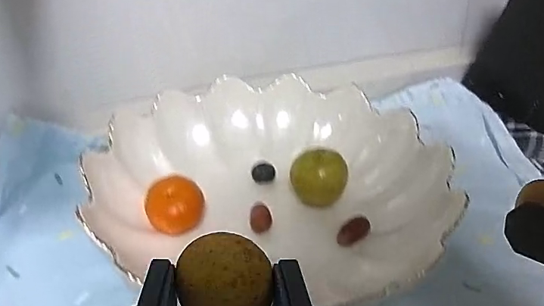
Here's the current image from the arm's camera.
Query: In terms of the image's left and right, which way does the white scalloped bowl at (209, 136) go to reach the green fruit at (318, 170)?
(A) right (B) left
Result: A
Query: The green fruit at (318, 170) wider than 30mm?
(A) No (B) Yes
Result: B
Query: The speckled brown fruit at (222, 273) stays put; if you carried the green fruit at (318, 170) there, would you move it right or left across the image?
(A) right (B) left
Result: B
